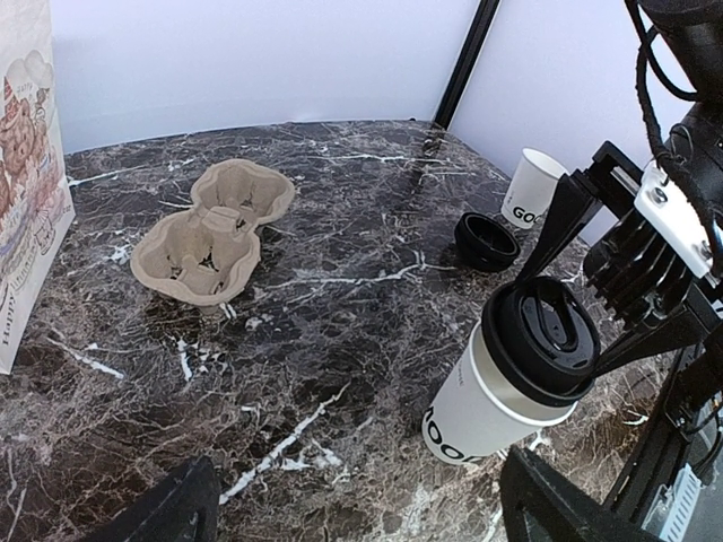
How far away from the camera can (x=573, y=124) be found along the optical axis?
65.9 cm

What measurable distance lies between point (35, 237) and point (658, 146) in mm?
439

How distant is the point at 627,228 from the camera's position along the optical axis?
10.4 centimetres

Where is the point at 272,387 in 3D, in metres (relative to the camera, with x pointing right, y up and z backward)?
(-0.063, -0.091, -0.295)

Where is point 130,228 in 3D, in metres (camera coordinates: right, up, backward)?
(-0.240, 0.048, -0.372)

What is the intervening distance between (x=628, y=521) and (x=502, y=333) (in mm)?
288

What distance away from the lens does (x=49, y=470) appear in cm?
18.9

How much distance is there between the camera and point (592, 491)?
28.0cm

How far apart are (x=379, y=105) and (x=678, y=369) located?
0.75 m

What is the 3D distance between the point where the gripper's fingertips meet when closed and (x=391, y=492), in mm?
197

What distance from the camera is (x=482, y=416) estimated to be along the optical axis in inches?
8.54

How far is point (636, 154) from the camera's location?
56.9cm

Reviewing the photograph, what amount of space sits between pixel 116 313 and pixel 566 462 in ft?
1.43

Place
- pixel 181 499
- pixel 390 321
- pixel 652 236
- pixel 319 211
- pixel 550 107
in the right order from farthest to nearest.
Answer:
pixel 550 107
pixel 319 211
pixel 390 321
pixel 652 236
pixel 181 499

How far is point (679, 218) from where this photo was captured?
3.87 inches

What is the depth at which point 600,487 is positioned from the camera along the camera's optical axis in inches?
11.17

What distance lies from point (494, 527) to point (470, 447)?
0.272 feet

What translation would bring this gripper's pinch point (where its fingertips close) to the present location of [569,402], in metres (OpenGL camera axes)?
(0.123, -0.020, -0.097)

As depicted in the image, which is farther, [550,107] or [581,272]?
[550,107]

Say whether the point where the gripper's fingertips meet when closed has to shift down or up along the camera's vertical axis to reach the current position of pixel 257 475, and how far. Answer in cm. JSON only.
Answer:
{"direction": "down", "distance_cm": 8.8}

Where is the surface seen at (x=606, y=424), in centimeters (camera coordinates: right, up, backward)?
(28.1, -16.7, -34.2)

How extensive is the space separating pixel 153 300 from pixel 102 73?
14.38 inches

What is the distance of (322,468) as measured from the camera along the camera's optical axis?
0.26 meters

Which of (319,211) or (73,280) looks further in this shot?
(319,211)

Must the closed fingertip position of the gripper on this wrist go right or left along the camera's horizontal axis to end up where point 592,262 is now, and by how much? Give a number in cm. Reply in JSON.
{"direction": "right", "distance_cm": 7.6}

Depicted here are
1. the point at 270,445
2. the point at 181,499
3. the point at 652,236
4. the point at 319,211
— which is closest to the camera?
the point at 181,499

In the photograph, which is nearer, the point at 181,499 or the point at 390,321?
the point at 181,499
